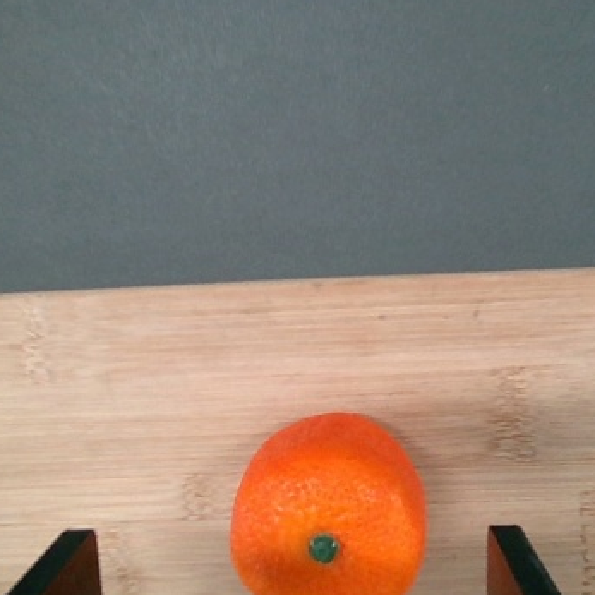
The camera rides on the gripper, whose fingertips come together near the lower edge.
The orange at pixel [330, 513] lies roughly 0.04 m from the fingertips.
